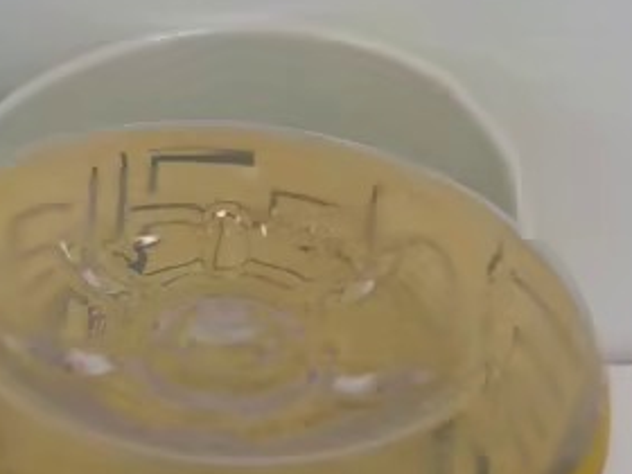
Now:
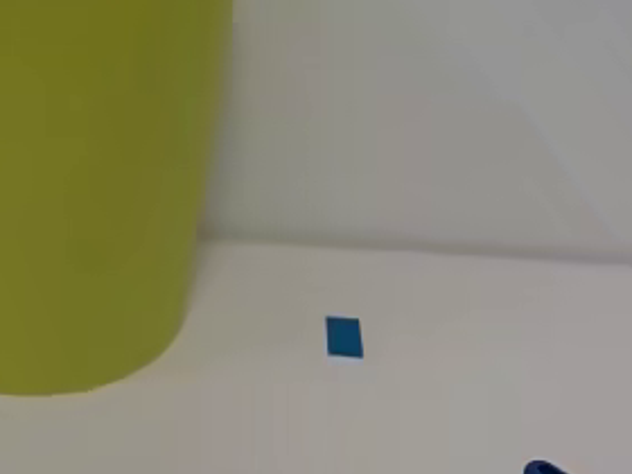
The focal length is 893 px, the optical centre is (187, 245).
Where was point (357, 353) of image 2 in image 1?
out of view
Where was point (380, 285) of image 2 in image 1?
out of view
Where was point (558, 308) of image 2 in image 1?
out of view
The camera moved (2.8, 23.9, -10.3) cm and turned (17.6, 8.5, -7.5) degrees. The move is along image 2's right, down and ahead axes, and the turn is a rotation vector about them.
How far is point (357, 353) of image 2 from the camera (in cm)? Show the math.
Same point in image 1: out of view, so can't triangulate
Depth ≈ 47.1 cm
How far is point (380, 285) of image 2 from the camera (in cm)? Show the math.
Same point in image 1: out of view, so can't triangulate
Depth ≈ 53.5 cm
